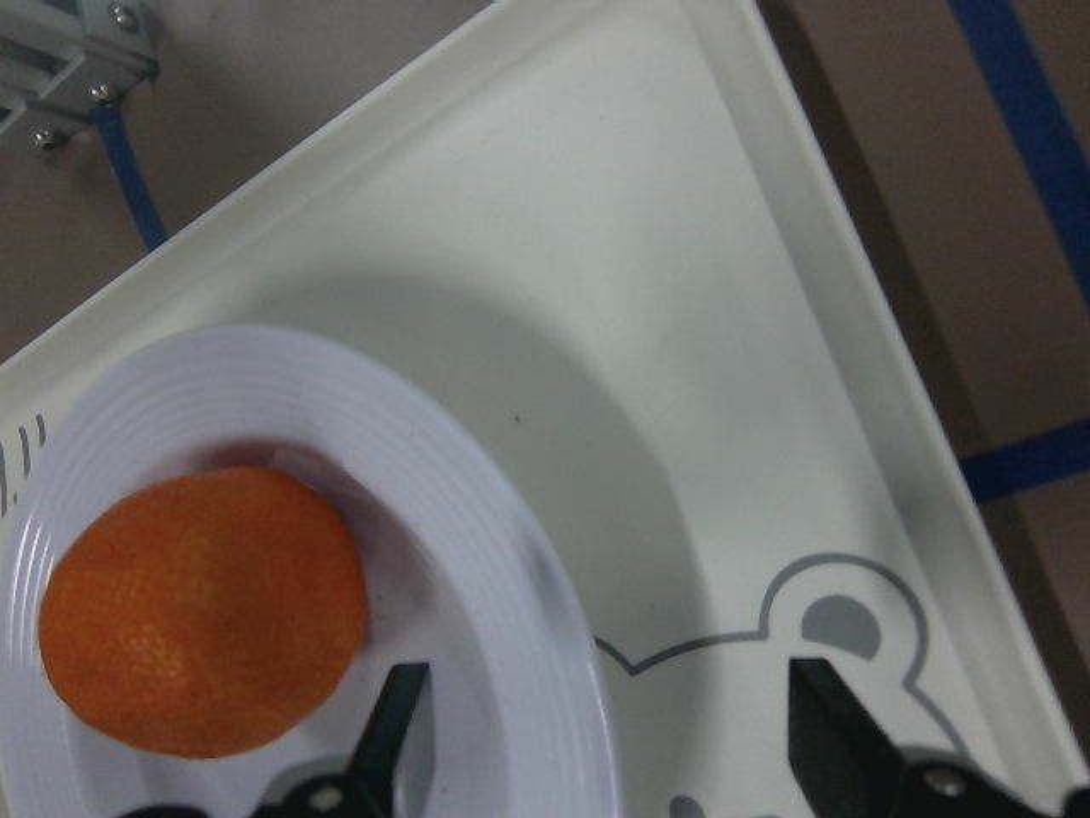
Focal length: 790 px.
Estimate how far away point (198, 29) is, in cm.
26.4
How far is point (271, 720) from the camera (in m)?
0.19
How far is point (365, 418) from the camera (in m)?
0.21
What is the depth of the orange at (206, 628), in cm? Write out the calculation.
Real span ≈ 6.9 cm
Opposite edges: (170, 481), (237, 752)
Span in pixels = √((237 - 170)² + (752 - 481)²) = 279 px
Depth = focal length × real span / span in pixels = 790 × 6.9 / 279 = 19.5 cm
